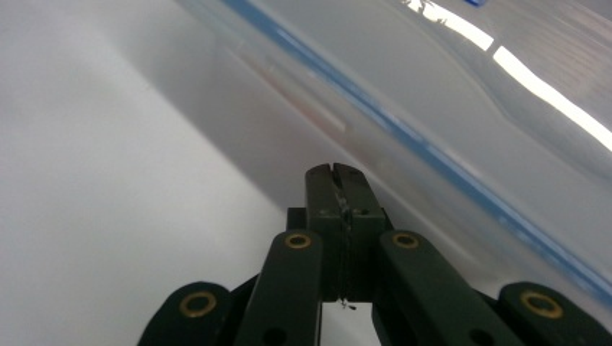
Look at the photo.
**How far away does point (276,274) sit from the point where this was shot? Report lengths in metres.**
Roughly 0.060 m.

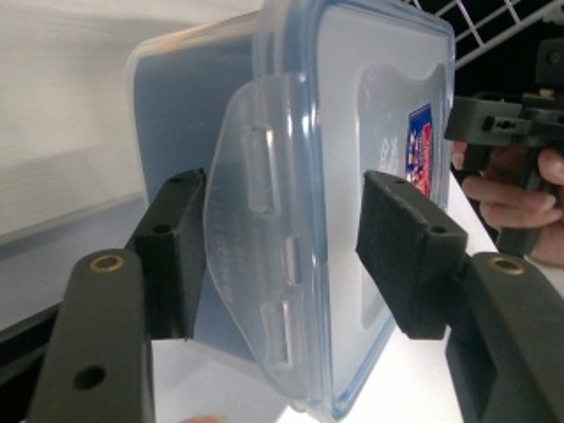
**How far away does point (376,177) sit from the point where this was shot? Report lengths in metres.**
Roughly 0.104 m.

